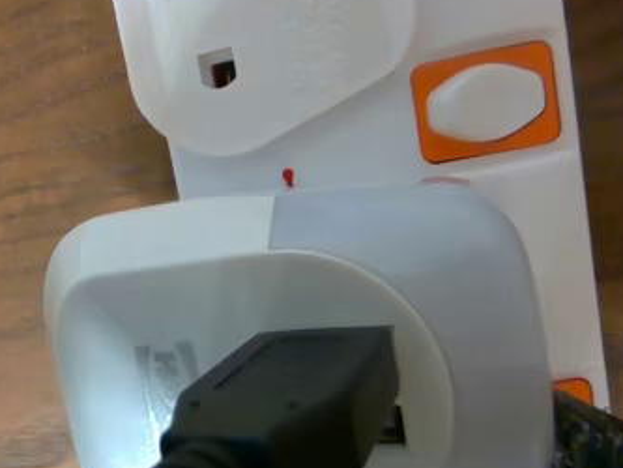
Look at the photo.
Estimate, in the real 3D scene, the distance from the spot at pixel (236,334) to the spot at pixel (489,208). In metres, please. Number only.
0.033
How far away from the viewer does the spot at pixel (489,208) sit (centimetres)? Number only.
7.7
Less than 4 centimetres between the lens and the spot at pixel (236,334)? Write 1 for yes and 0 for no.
0
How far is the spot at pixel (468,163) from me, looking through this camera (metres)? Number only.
0.099
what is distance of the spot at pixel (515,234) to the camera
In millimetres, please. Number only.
76
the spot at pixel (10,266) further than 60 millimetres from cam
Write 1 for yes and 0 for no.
1
